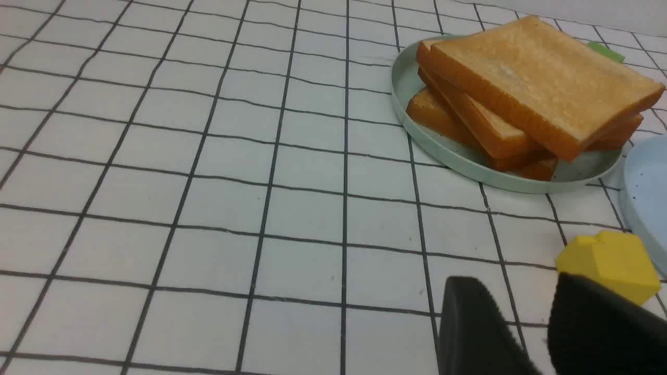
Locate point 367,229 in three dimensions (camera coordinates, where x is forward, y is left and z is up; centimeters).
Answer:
(28.3, -1.9, -2.2)

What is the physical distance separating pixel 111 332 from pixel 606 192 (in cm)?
33.6

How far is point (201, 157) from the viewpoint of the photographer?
299 mm

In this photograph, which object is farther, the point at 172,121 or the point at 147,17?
the point at 147,17

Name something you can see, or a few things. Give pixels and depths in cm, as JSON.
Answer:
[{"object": "yellow cube", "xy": [610, 263], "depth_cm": 25.3}]

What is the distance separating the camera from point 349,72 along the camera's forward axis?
0.402m

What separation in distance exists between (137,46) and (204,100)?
0.272ft

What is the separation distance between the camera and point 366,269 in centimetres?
26.2

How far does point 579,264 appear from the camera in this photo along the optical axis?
0.267 meters

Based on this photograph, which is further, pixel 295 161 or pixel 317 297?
pixel 295 161

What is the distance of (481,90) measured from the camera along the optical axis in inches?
12.79

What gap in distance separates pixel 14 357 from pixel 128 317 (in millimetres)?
46

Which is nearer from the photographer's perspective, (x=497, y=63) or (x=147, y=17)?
(x=497, y=63)

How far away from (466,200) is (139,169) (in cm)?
20.9

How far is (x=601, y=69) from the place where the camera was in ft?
1.126

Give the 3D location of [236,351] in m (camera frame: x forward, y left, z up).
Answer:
(0.217, 0.046, -0.073)

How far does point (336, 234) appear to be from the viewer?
27.6 cm

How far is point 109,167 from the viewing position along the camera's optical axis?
27.9 cm
